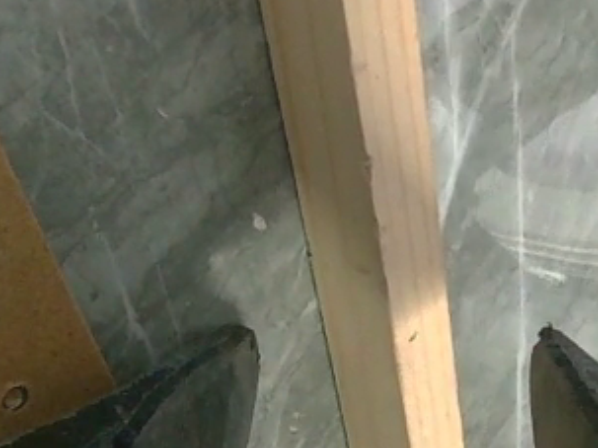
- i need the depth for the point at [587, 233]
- About 223 millimeters.
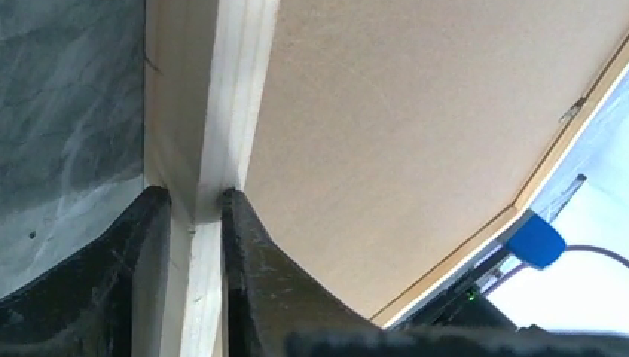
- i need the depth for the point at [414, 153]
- About 259 millimeters.
